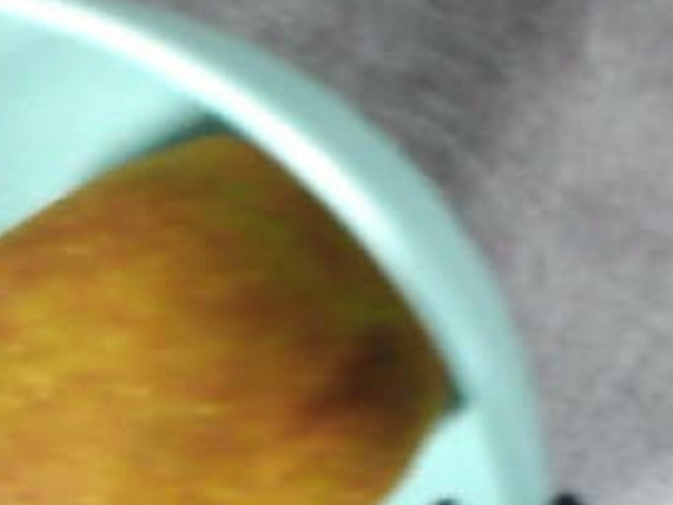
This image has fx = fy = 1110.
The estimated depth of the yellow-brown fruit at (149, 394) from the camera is 12.1cm.
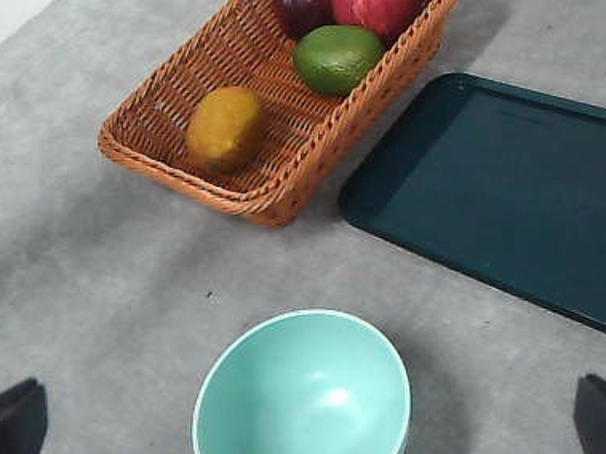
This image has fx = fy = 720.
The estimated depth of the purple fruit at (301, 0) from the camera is 60.0cm.
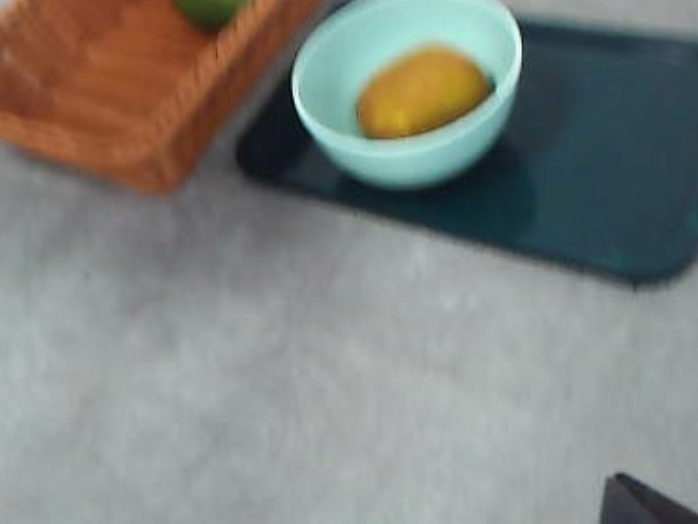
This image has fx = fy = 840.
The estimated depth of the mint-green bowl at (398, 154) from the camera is 42.3cm.
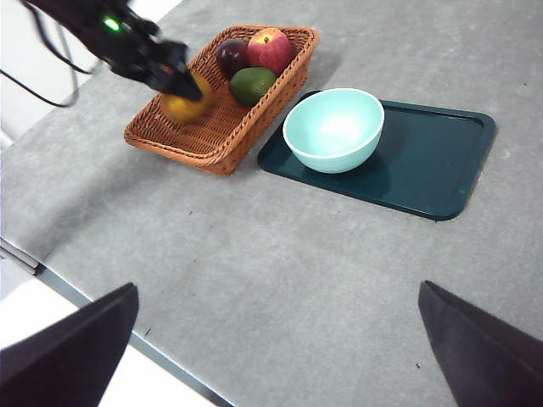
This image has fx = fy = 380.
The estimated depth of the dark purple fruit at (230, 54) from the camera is 59.6cm.
